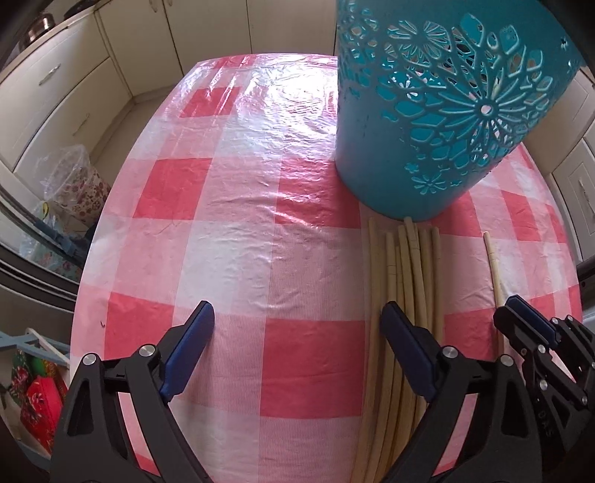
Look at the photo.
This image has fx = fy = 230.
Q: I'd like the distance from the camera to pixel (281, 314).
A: 4.7 inches from the camera.
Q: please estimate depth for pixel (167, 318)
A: It's about 4.5 inches away.
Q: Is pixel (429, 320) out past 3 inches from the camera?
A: Yes
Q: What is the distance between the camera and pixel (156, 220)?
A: About 5.5 inches from the camera.
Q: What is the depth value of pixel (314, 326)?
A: 4.6 inches or so.
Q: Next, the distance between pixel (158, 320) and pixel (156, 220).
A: It's about 2.7 inches.
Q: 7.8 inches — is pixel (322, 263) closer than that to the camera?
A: Yes
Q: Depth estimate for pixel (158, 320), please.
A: Looks like 4.4 inches.
